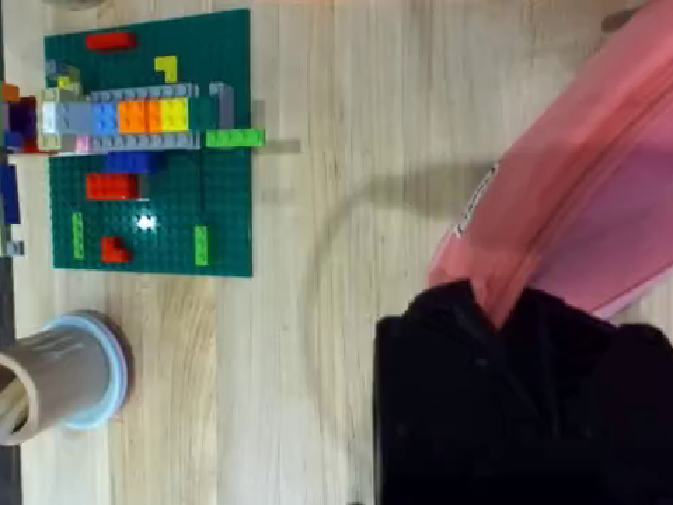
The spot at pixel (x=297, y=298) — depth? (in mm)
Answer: The depth is 309 mm.
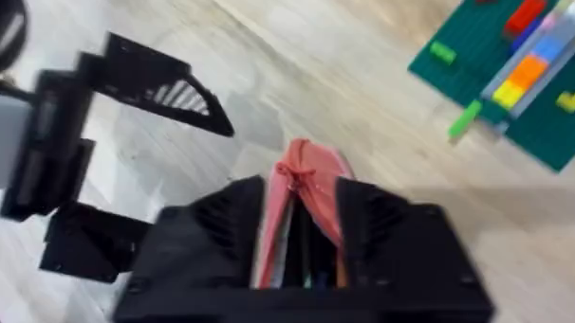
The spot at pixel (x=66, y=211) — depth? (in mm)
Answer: The depth is 255 mm.
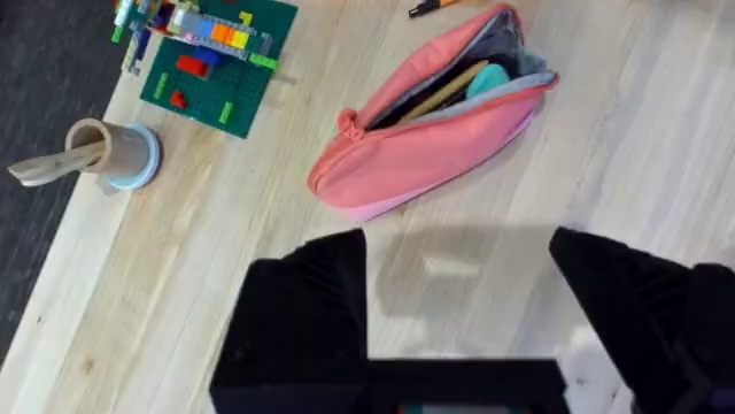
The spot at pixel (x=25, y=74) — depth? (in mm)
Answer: The depth is 1794 mm.
